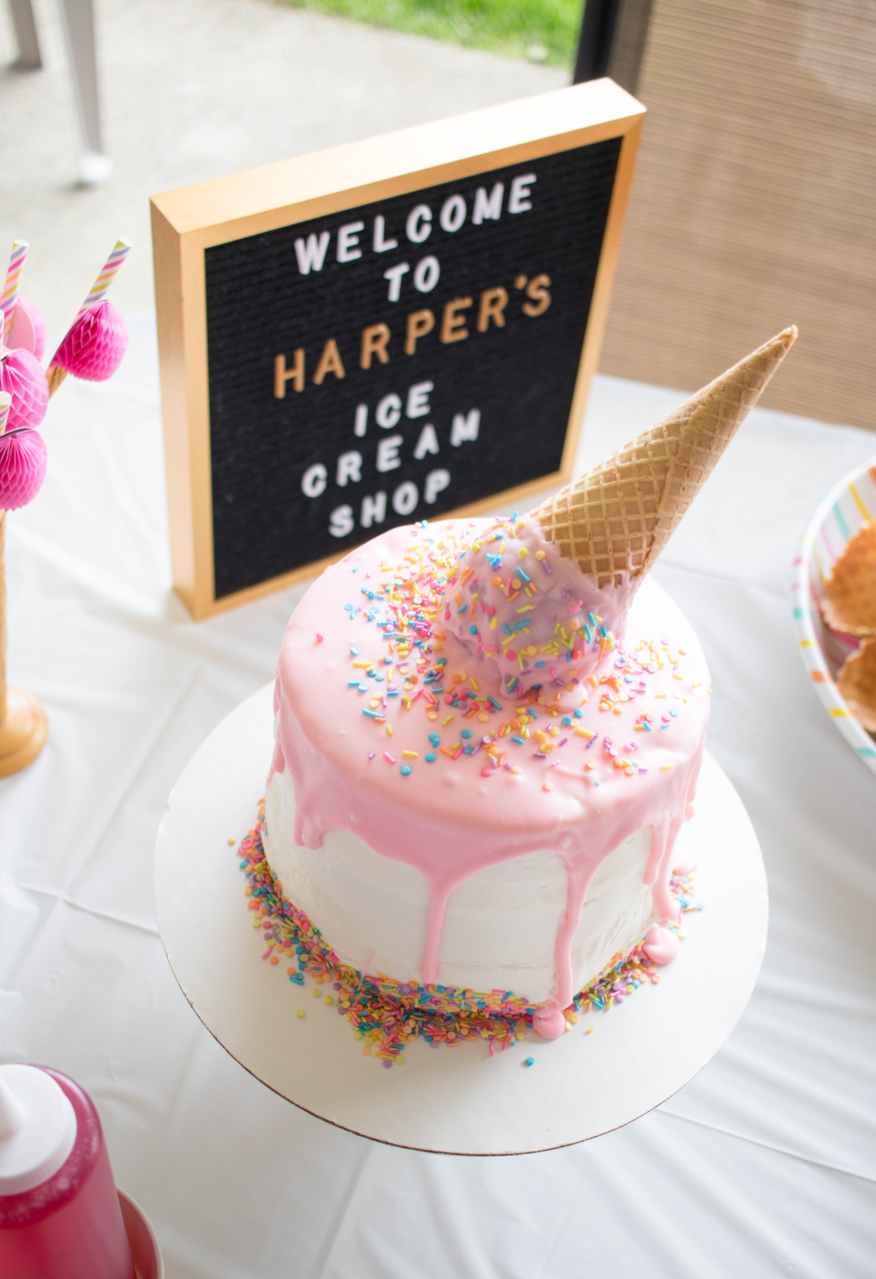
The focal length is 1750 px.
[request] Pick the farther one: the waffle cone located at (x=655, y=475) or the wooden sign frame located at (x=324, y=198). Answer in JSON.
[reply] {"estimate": "wooden sign frame"}
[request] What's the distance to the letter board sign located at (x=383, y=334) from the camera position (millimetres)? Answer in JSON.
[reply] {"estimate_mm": 880}
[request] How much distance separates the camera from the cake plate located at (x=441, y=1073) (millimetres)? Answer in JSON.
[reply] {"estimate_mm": 716}
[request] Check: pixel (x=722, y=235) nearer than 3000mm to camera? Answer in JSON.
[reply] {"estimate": true}
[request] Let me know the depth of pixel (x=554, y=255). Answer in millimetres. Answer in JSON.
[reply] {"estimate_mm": 919}
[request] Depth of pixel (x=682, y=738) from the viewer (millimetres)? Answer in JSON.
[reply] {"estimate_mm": 694}
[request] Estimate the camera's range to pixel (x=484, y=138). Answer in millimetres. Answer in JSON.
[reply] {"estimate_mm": 850}
